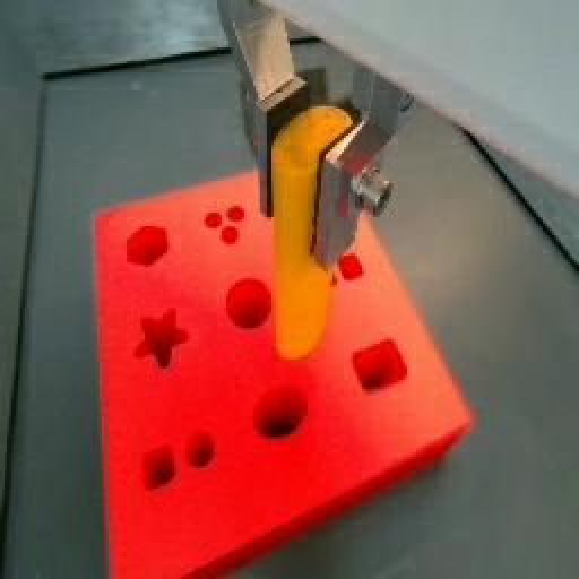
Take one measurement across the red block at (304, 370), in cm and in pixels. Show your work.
Physical span: about 23.5 cm
Edges: (103, 382), (441, 362)
Span in pixels = sqrt((441 - 103)^2 + (382 - 362)^2) = 339 px
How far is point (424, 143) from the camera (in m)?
0.467
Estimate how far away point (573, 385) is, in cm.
30.9
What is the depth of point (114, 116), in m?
0.456
